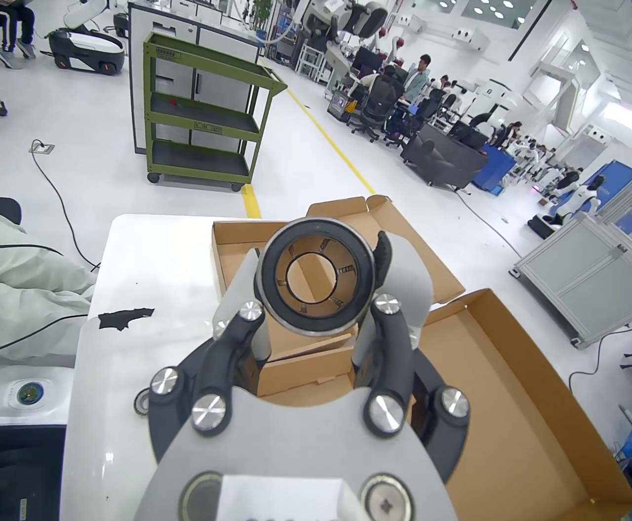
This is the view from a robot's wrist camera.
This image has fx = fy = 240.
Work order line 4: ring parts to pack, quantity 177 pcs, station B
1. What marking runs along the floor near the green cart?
A yellow line is marked along the light-coloured floor.
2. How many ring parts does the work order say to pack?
The work order calls for 177 pcs.
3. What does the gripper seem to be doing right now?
Holding a ring-shaped part over a cardboard box.
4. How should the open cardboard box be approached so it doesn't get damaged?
Come in from above, clear of the flaps.
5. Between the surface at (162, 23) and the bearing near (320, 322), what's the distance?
1.78 m
